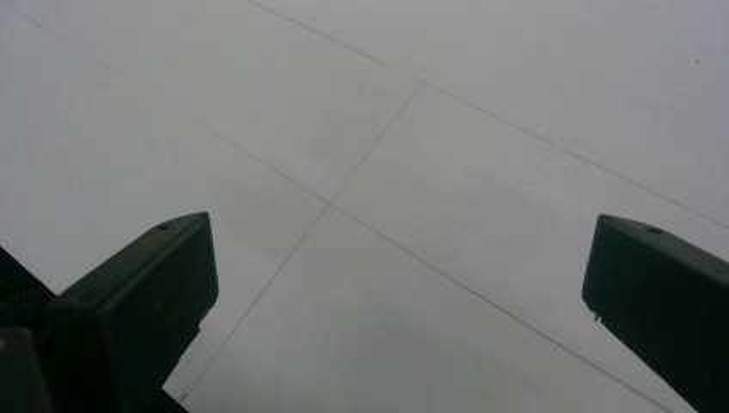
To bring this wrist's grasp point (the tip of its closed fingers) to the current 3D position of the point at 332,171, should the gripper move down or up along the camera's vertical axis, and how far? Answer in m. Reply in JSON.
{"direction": "up", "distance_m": 0.025}

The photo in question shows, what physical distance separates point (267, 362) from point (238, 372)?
1.3cm

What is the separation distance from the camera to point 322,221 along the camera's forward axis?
0.187m

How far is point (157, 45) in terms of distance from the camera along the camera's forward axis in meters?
0.239

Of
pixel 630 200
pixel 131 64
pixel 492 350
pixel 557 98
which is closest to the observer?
pixel 492 350

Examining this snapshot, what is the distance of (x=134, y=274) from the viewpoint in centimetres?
6.2

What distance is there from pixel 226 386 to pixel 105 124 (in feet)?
0.539

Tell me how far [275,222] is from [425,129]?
0.310 feet

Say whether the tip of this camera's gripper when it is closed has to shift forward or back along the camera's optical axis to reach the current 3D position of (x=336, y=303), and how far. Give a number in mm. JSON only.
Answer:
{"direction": "forward", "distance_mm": 59}

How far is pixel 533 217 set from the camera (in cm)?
18.4

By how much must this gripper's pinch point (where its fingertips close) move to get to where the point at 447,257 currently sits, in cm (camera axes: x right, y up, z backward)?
(3.1, -1.8, -6.5)

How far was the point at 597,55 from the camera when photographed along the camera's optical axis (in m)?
0.222

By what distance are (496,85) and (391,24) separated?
7.8cm

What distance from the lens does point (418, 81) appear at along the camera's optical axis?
0.219m

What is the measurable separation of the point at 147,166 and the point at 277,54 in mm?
101

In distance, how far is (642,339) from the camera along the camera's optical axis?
0.075 metres

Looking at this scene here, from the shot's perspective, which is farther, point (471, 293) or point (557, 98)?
point (557, 98)

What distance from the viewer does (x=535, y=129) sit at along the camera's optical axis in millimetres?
203

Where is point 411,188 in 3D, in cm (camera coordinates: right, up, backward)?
(2.5, 0.9, -19.2)

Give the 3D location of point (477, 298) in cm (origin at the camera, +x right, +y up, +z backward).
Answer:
(5.1, -4.2, -17.0)

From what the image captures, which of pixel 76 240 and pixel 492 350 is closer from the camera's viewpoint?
pixel 492 350

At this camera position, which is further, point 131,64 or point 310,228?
point 131,64

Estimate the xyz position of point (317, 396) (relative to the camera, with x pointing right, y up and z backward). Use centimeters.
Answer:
(-2.0, -8.0, -15.7)

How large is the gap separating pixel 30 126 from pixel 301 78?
0.161 meters

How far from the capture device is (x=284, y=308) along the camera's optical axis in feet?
0.562

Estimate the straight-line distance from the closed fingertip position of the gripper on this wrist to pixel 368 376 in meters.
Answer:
0.081

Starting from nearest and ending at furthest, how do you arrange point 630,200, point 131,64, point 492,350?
point 492,350
point 630,200
point 131,64
